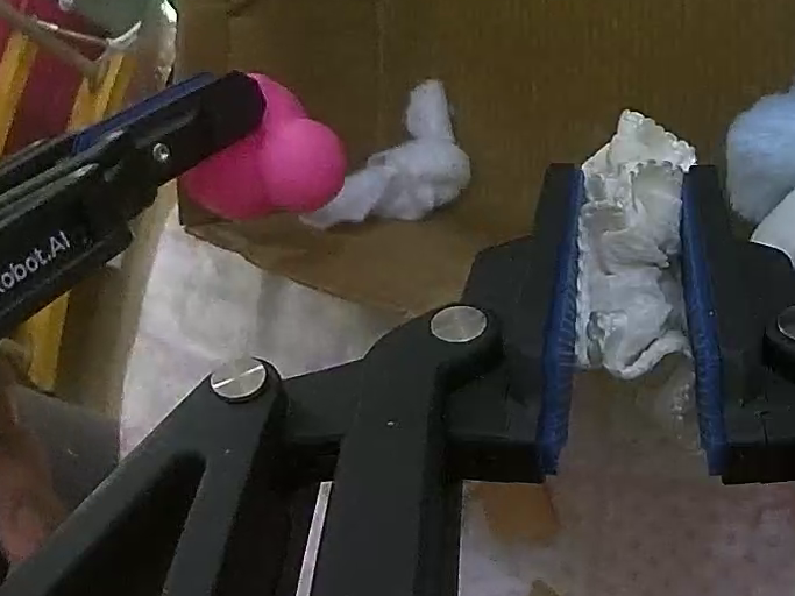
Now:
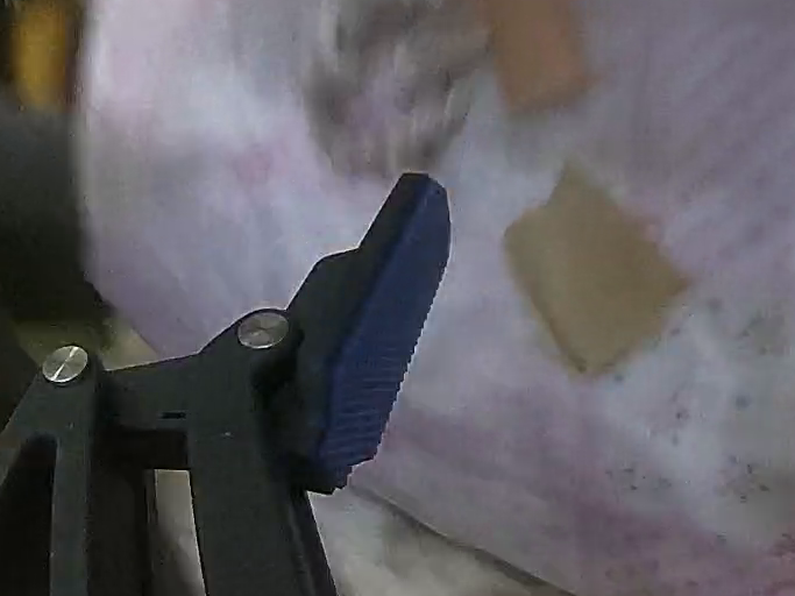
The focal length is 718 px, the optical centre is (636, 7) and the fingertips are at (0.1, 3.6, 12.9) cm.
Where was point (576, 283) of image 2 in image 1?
out of view
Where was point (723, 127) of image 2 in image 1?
[656, 564]
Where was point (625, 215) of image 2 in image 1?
out of view
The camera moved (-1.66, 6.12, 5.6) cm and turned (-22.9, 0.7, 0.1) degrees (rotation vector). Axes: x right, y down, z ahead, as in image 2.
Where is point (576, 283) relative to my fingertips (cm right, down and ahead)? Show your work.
Same point in image 1: out of view, so can't triangulate
Depth by eye ~ 16.6 cm
Right of the camera ~ -1.5 cm
Down from the camera ~ 6.7 cm
From the fingertips = (right, down, depth) - fingertips = (-1.5, 6.7, 16.6) - (0.1, 3.6, 12.9) = (-1.6, 3.1, 3.7) cm
Would closing now pinch that exact spot? no
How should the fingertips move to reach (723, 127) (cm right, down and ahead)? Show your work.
Same point in image 1: (656, 564)
Lens distortion: noticeable, but triangulation still works here
Without the rotation = (656, 564) rotated by (22.9, -0.7, -0.1) degrees = (645, 198)
Shift in x = 645 - 723 = -78 px
Pixels from centre = 645 - 636 = 9 px
Depth = (focal length * move right - pixels from centre * move ahead) / shift = (718 * (-1.66) - 9 * 5.6) / (-78) = (-1191.88 - 50.4) / (-78) = -1242.28 / (-78) = 15.9 cm
Right of the camera = (x - centre x) * depth / focal length = (723 - 636) * 15.9 / 718 = 1.9 cm
Down from the camera = (y - centre y) * depth / focal length = (127 - 7) * 15.9 / 718 = 2.7 cm
From the fingertips = (right, down, depth) - fingertips = (1.9, 2.7, 15.9) - (0.1, 3.6, 12.9) = (1.8, -0.9, 3.0) cm
Would closing now pinch that exact spot? no
